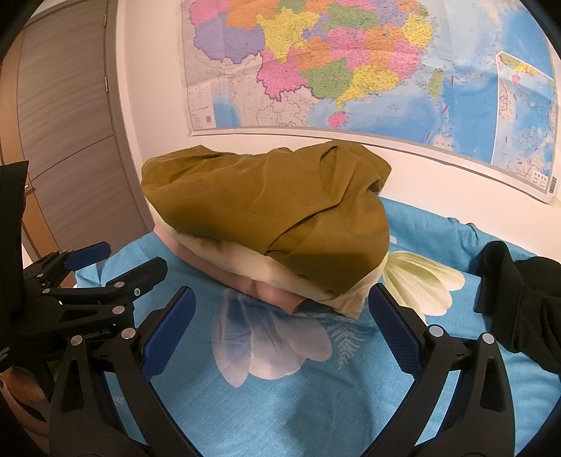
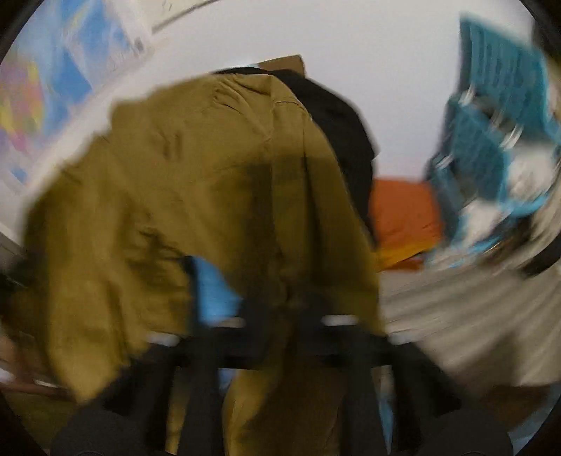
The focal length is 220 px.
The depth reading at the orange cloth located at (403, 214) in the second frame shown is 0.54 m.
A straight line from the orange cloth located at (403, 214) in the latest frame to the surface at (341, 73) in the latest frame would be 0.40 m long.
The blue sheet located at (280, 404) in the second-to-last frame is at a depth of 0.17 m.
